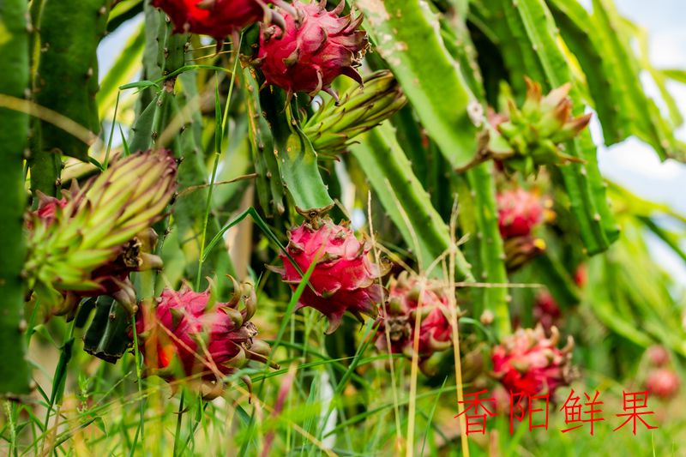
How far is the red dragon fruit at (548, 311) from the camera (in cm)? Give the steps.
Edges: (535, 296), (557, 322)
Physical size ≈ 5.3 cm
Size in pixels = √((557 − 535)² + (322 − 296)²) = 34 px
Focal length ≈ 2550 px
Depth = focal length × physical size / size in pixels = 2550 × 5.3 / 34 = 397.5 cm
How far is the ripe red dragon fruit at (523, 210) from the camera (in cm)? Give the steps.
Edges: (518, 188), (518, 237)
Physical size ≈ 5.5 cm
Size in pixels = 237 − 188 = 49 px
Depth = focal length × physical size / size in pixels = 2550 × 5.5 / 49 = 286.2 cm
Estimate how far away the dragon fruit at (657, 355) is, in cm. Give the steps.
Edges: (645, 355), (669, 355)
Physical size ≈ 4.0 cm
Size in pixels = 669 − 645 = 24 px
Depth = focal length × physical size / size in pixels = 2550 × 4.0 / 24 = 425.0 cm
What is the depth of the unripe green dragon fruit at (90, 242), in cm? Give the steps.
Edges: (132, 153), (132, 313)
Physical size ≈ 12.5 cm
Size in pixels = 313 − 153 = 160 px
Depth = focal length × physical size / size in pixels = 2550 × 12.5 / 160 = 199.2 cm
